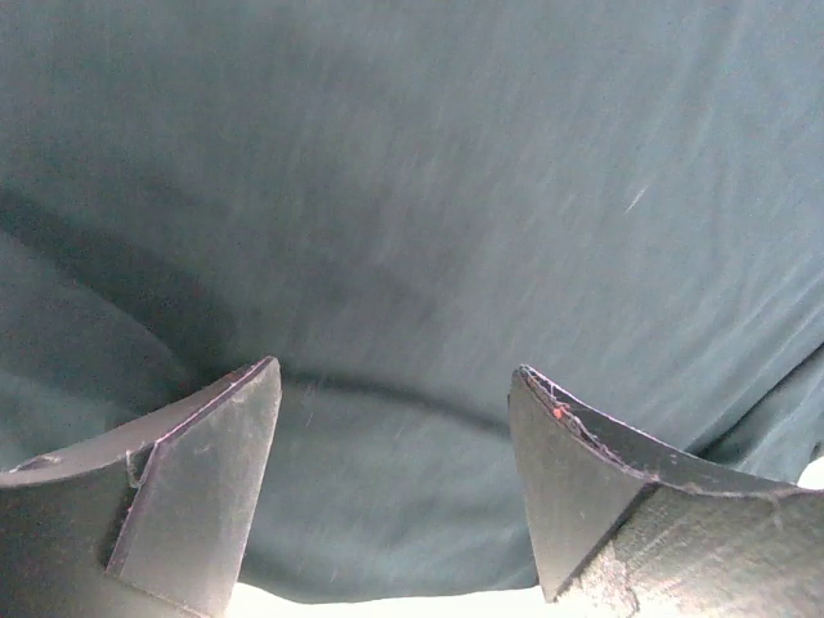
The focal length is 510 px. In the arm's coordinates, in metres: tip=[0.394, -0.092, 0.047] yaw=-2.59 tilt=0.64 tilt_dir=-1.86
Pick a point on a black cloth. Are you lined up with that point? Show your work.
Black cloth: pixel (410, 200)
Going straight down, the gripper lands at: (348, 324)
Offset right in the picture ≈ 0.023 m
Offset up in the picture ≈ 0.041 m
Picture right, in the arm's axes = (cos(yaw), sin(yaw)) = (cos(-2.59), sin(-2.59)) = (-0.852, -0.524)
Picture up, in the arm's axes = (-sin(yaw), cos(yaw)) = (0.524, -0.852)
Move = offset right × picture right + offset up × picture up = 0.023 × (-0.852, -0.524) + 0.041 × (0.524, -0.852) = (0.002, -0.047) m
Target = tip + move = (0.394, -0.092) + (0.002, -0.047) = (0.396, -0.139) m
Distance to move = √(0.002² + (-0.047)²) = 0.047 m
Lined up (within 0.02 m)? 0.047 ≥ 0.02, so no
